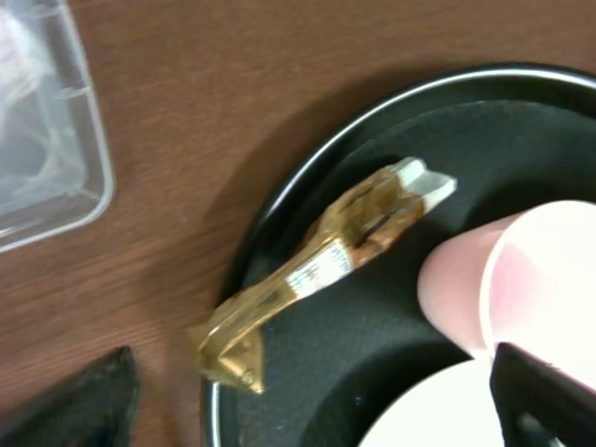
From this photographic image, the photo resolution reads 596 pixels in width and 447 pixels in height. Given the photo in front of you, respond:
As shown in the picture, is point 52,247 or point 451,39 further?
point 451,39

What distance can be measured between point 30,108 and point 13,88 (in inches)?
0.46

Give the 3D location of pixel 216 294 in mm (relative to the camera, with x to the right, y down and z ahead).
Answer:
(-44, 39, 222)

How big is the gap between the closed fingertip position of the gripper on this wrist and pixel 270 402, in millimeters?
134

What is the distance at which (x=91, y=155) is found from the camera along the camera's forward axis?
0.22 meters

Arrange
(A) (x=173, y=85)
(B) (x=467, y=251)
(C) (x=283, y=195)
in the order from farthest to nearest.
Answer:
(A) (x=173, y=85) → (C) (x=283, y=195) → (B) (x=467, y=251)

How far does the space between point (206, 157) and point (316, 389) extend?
0.14 metres

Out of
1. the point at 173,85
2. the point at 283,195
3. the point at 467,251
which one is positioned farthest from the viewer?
the point at 173,85

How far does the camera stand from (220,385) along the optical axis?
191 millimetres

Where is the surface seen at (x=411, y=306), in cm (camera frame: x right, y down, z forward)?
(6.5, 4.7, 22.7)

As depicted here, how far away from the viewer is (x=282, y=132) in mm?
234

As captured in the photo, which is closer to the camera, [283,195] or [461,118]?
[283,195]

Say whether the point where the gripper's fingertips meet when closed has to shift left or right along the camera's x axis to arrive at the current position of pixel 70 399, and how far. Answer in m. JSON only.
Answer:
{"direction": "left", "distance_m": 0.043}

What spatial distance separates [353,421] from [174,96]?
20.6 centimetres

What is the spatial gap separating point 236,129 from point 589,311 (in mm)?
198

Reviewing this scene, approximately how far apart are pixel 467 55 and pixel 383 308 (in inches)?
6.63

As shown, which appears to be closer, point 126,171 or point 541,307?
point 541,307

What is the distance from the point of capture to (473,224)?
23.5 cm

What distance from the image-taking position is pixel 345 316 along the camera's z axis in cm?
22.3

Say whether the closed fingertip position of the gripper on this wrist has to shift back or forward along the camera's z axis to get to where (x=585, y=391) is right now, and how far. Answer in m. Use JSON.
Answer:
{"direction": "back", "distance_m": 0.029}

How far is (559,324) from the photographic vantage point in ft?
0.59

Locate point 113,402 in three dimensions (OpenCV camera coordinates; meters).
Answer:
(-0.039, 0.038, 0.086)

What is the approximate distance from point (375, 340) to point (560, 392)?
16.0 centimetres

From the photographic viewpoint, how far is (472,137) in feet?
0.79

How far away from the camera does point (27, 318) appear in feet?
0.69

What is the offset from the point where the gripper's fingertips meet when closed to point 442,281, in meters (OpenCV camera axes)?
(0.066, -0.006, 0.096)

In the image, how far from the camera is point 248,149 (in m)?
0.23
